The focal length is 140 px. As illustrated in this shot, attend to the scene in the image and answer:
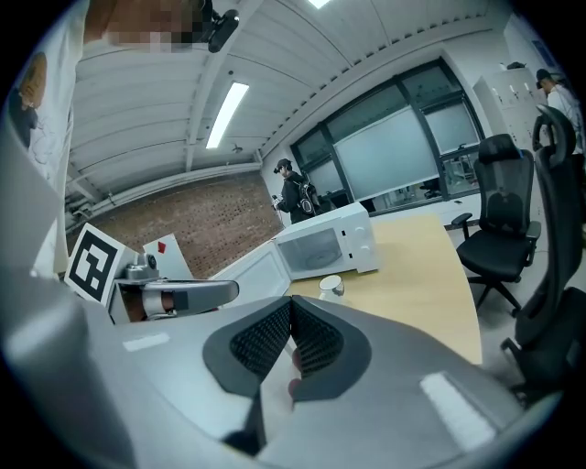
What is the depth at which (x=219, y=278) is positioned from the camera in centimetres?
37.9

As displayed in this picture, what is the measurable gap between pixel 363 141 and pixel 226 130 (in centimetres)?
241.6

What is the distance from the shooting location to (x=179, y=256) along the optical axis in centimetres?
183.0

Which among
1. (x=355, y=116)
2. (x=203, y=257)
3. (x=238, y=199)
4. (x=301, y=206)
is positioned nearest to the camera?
(x=301, y=206)

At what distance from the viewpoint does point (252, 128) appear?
224.0cm

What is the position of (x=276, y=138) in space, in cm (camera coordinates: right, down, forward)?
(-41.1, -209.6, 276.5)

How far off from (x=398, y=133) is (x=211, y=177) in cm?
368.1

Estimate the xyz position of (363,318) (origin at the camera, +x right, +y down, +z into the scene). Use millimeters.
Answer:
(42, 53, 72)

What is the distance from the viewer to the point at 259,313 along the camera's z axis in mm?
78

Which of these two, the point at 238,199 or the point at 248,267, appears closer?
the point at 248,267

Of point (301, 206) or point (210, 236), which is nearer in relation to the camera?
point (301, 206)

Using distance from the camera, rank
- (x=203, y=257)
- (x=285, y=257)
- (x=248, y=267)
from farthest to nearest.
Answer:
(x=203, y=257) → (x=285, y=257) → (x=248, y=267)

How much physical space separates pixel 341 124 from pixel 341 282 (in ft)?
9.772

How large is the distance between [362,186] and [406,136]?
1.153 metres

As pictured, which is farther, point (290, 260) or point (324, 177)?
point (324, 177)

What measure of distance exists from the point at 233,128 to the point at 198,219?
191.0 cm

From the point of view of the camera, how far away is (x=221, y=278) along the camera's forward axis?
385 millimetres

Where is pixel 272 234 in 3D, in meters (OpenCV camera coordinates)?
(-0.588, 0.082, 3.677)

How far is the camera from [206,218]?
2670 mm

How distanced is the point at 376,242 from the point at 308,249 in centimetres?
41.4

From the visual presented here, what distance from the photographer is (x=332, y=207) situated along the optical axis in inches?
119.28

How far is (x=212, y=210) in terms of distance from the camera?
2.768m

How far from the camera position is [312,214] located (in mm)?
1698
